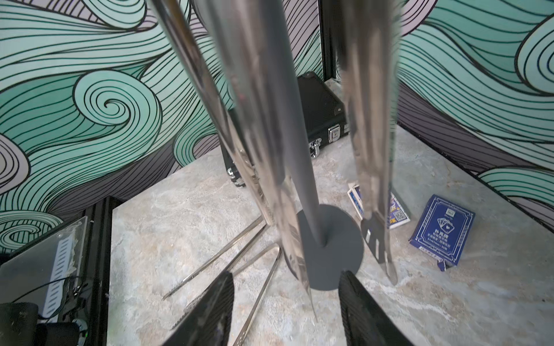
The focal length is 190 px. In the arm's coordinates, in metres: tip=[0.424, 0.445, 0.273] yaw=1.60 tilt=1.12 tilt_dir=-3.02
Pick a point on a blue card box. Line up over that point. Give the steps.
Blue card box: pixel (442, 230)
Going straight down, the gripper lands at: (315, 313)
Offset right in the picture ≈ 0.214 m
Offset up in the picture ≈ 0.101 m
Picture right, in the arm's axes = (cos(yaw), sin(yaw)) = (cos(1.60), sin(1.60)) = (-0.029, 1.000)
Picture up, in the arm's axes = (-sin(yaw), cos(yaw)) = (-1.000, -0.029)
Move = offset right * picture right + offset up * picture up = 0.214 * (-0.029, 1.000) + 0.101 * (-1.000, -0.029) = (-0.107, 0.211) m
Goal = tip + move = (0.424, 0.445) + (-0.107, 0.211) = (0.317, 0.656) m
Length of the move = sqrt((-0.107)^2 + 0.211^2) = 0.237 m
Lined up before the move (within 0.02 m)? 0.237 >= 0.02, so no
